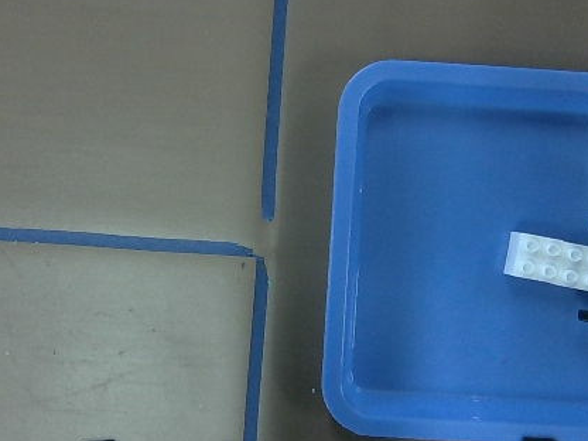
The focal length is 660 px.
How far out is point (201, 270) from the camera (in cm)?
49.3

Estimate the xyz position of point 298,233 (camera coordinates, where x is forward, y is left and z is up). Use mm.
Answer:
(496, -4, -10)

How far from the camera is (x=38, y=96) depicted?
483 millimetres

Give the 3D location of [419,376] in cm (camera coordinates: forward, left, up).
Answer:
(50.3, -9.5, -11.8)

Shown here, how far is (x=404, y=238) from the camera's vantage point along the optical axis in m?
0.497

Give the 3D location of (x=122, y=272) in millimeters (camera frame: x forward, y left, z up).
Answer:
(491, 130, -39)

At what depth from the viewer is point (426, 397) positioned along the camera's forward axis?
50.3cm

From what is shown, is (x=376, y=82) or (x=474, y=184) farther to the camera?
(x=474, y=184)

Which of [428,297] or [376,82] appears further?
[428,297]

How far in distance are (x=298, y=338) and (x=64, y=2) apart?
30.8 cm

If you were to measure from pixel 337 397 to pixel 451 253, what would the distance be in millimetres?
138

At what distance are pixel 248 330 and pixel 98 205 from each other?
0.482 ft

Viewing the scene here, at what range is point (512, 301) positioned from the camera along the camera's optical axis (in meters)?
0.504

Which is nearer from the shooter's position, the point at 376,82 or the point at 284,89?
the point at 376,82

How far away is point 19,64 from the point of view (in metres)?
0.481

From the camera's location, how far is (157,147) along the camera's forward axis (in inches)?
19.22

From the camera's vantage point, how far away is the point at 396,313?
500 millimetres

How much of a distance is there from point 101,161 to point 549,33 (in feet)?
1.149

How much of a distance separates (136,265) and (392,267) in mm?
193

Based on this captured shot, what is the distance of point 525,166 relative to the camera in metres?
0.499

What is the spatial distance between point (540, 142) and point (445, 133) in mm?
72
